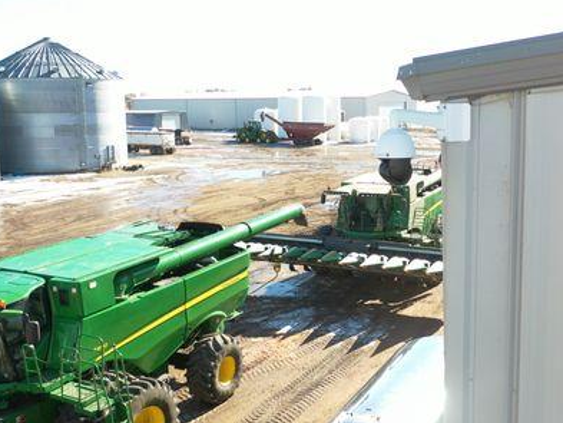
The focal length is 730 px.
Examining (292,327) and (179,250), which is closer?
(179,250)

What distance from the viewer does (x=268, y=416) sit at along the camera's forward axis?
930 cm

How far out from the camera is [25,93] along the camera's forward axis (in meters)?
34.1

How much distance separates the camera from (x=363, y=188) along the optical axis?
15.4m

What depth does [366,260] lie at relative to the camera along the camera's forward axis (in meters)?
13.5

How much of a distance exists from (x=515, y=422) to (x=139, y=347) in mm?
5757

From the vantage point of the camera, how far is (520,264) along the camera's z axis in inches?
142

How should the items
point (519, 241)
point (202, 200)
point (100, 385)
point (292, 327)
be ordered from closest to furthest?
1. point (519, 241)
2. point (100, 385)
3. point (292, 327)
4. point (202, 200)

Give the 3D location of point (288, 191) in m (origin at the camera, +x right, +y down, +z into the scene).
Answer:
(0.28, -0.76, 27.46)

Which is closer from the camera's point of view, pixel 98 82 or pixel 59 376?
pixel 59 376

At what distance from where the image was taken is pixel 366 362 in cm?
1090

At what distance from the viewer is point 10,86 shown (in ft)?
112

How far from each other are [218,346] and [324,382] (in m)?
1.72

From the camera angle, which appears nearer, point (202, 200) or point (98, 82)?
point (202, 200)

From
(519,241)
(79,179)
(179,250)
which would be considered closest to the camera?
(519,241)

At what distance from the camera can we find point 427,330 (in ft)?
39.5

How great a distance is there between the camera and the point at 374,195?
14.9 meters

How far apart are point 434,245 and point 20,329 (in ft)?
32.2

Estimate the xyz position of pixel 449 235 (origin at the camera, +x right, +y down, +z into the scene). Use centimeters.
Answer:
(89, 13, 382)

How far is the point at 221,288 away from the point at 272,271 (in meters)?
6.18

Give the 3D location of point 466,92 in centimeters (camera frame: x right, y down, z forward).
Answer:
(93, -60, 362)

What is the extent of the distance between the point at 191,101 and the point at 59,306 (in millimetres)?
64984

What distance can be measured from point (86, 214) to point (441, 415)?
19826mm
